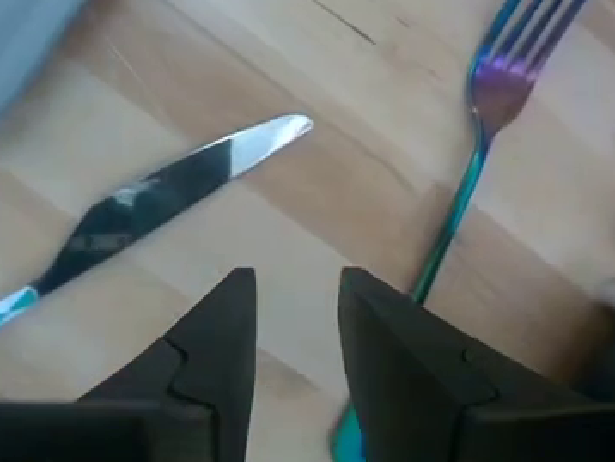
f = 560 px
Which way would a fan aimed from the fork at pixel (487, 121) at the knife at pixel (97, 239) push the air, right or left as seen by the camera?
left
Pushing the knife at pixel (97, 239) in a straight line until it touches the fork at pixel (487, 121): which way does the knife at pixel (97, 239) travel in the camera's view, right or left?
right
